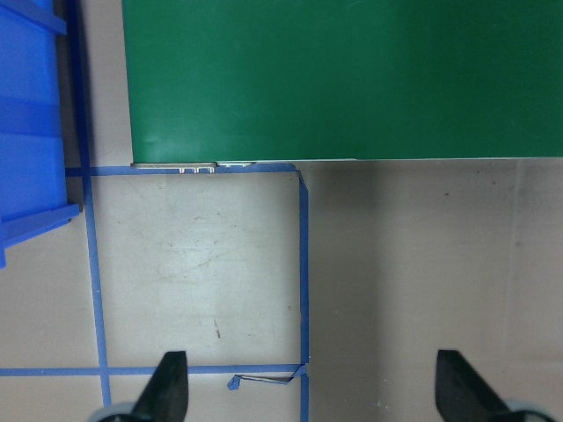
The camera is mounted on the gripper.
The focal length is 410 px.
Can you estimate how far the worktop located at (440, 264) is from the green belt located at (351, 80) in mm? No need to be exact. Use a full sentence.
The 3D distance between the green belt located at (351, 80) and the worktop located at (440, 264) comes to 239 millimetres.

the camera and the worktop located at (440, 264) less than 1000 millimetres apart? (Y/N)
Y.

Is it the case that the green belt located at (351, 80) is closer to the camera than the surface at (143, 270)? (Y/N)
Y.

How far away from the viewer does the surface at (69, 58) sit in mm? No need to be exact. Use a full sentence.
The z-distance from the camera to the surface at (69, 58) is 430 millimetres.

At what distance from the camera does the surface at (17, 254) appear in mm? No need to be exact. Use a full sentence.
The surface at (17, 254) has a depth from the camera of 465 millimetres.

